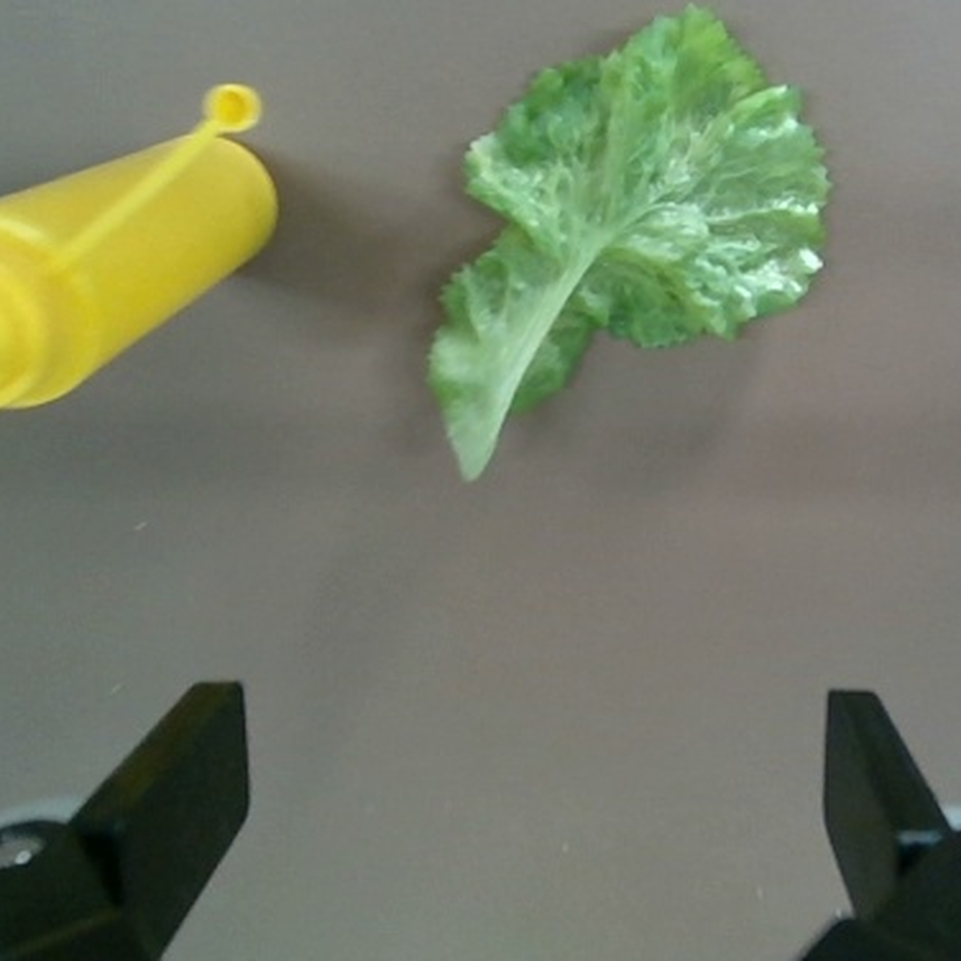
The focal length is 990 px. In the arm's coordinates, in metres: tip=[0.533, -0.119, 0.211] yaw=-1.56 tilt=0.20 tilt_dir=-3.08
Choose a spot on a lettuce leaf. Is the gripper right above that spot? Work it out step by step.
Lettuce leaf: at (630, 223)
Spot straight below the gripper: (568, 340)
Error right in the picture ≈ 0.022 m
Error up in the picture ≈ 0.045 m
Picture right, in the arm's axes = (cos(yaw), sin(yaw)) = (cos(-1.56), sin(-1.56)) = (0.011, -1.000)
Picture up, in the arm's axes = (-sin(yaw), cos(yaw)) = (1.000, 0.011)
Move = error right · picture right + error up · picture up = 0.022 · (0.011, -1.000) + 0.045 · (1.000, 0.011) = (0.045, -0.022) m
Goal = tip + move = (0.533, -0.119) + (0.045, -0.022) = (0.578, -0.141) m
Length of the move = √(0.045² + (-0.022)²) = 0.050 m
Lined up (within 0.02 m)? 0.050 ≥ 0.02, so no
